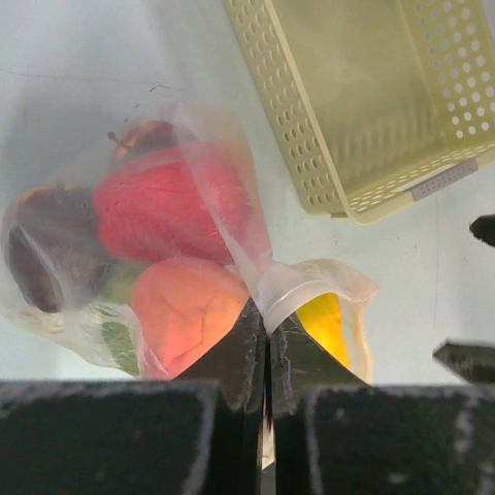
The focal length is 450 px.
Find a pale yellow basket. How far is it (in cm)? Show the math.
Pixel: (376, 72)
Edges: (270, 121), (490, 37)
Apparent size = sqrt((490 - 270)^2 + (121 - 37)^2) = 235 px
Actual size: about 22.0 cm
Depth = focal length * actual size / apparent size = 450 * 22.0 / 235 = 42.1 cm
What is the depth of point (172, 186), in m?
0.230
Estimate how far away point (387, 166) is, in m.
0.457
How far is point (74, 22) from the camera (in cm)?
34.0
